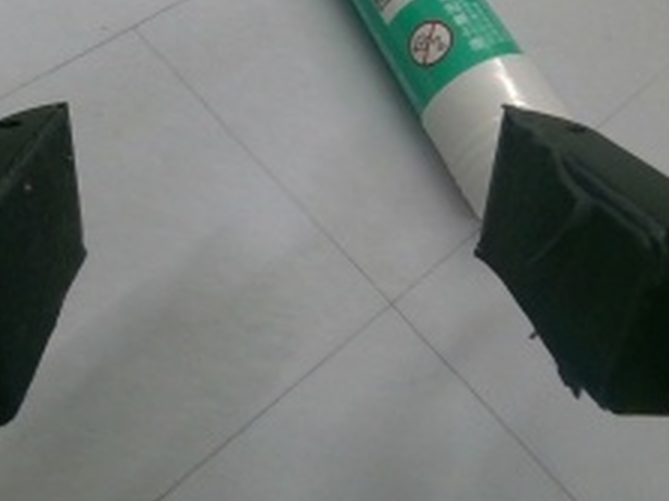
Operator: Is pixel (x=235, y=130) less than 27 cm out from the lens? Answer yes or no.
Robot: Yes
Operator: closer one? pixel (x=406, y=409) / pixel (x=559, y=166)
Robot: Pixel (x=559, y=166)
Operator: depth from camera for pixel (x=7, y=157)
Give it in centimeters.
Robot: Roughly 8.4 cm
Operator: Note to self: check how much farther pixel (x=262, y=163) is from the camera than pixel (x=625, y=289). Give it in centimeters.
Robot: Roughly 6.1 cm
